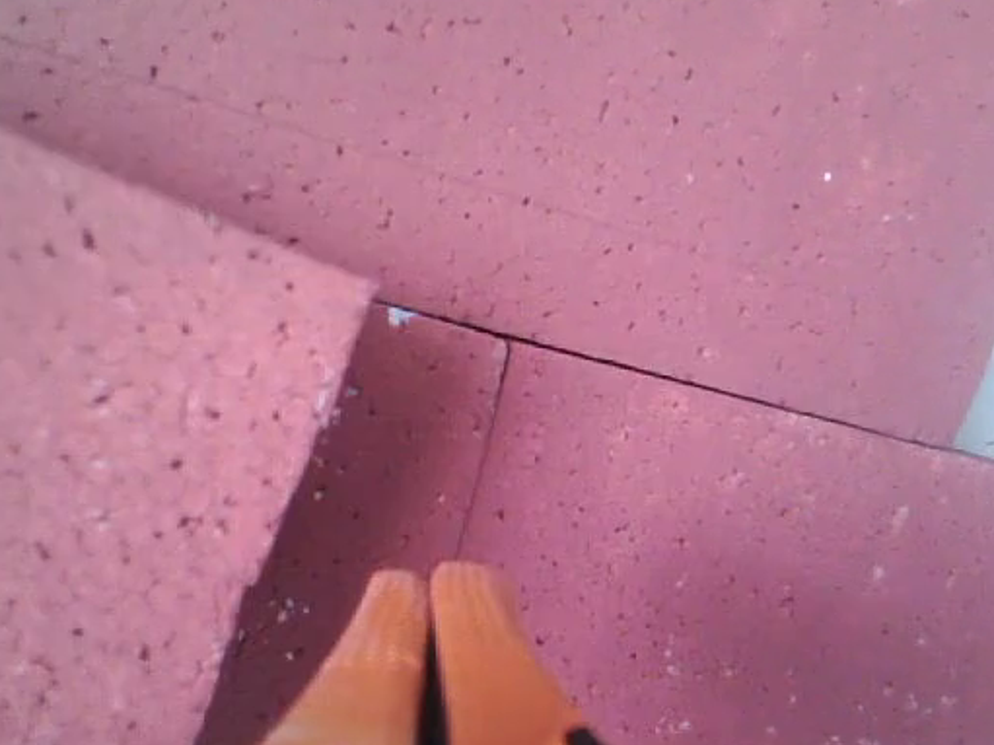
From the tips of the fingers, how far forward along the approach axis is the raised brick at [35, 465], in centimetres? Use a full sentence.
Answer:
Moving straight along its axis, the tool tip reaches the level of the raised brick at [35, 465] after 1.6 centimetres.
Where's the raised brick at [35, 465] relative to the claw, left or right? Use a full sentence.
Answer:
For alignment with the raised brick at [35, 465], the direction of travel is left.
